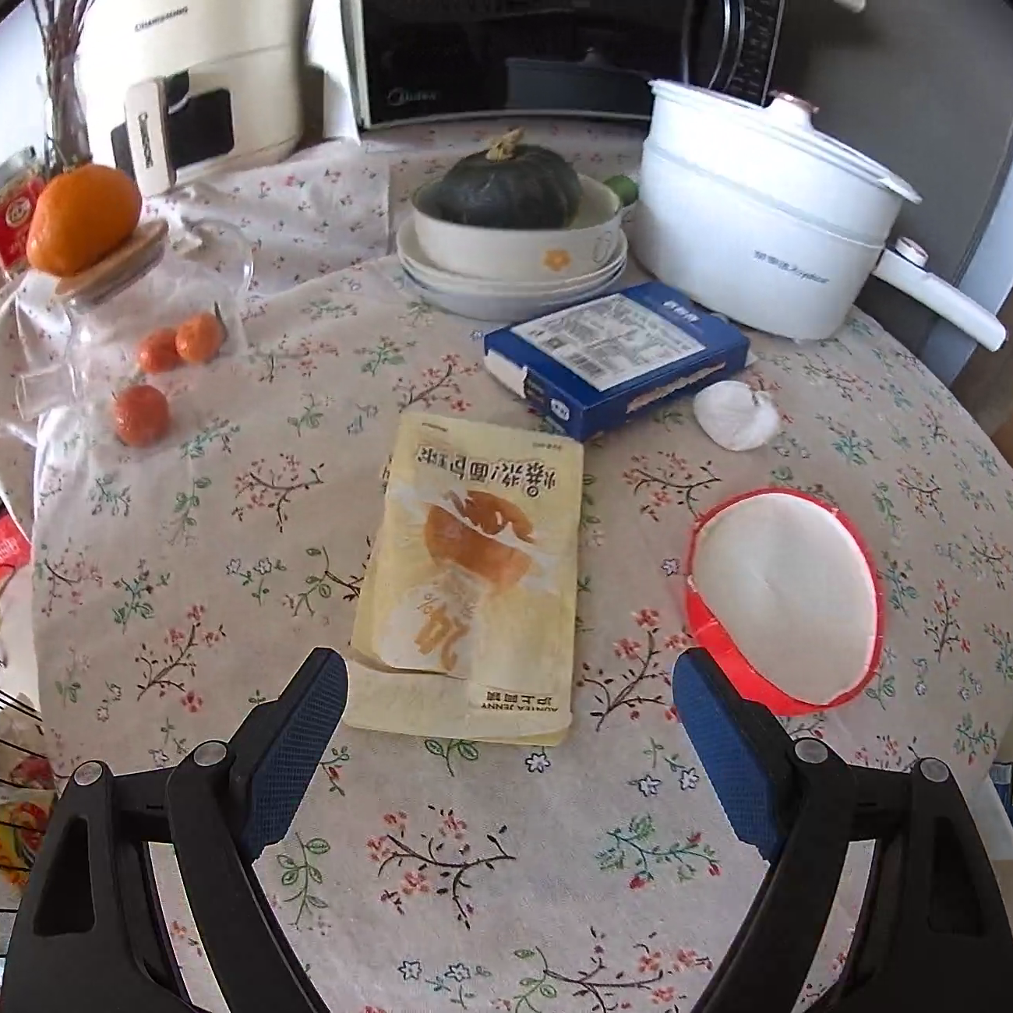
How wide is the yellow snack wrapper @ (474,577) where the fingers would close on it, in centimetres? It measures about 9.2 cm.
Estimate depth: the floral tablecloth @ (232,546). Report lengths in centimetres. Depth: 21.2 cm.
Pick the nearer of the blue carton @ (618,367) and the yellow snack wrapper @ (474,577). It's the yellow snack wrapper.
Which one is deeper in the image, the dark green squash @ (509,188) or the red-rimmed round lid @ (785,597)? I'd go with the dark green squash.
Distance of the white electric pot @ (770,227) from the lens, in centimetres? 24.4 cm from the camera.
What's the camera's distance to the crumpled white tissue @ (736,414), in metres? Maybe 0.240 m.
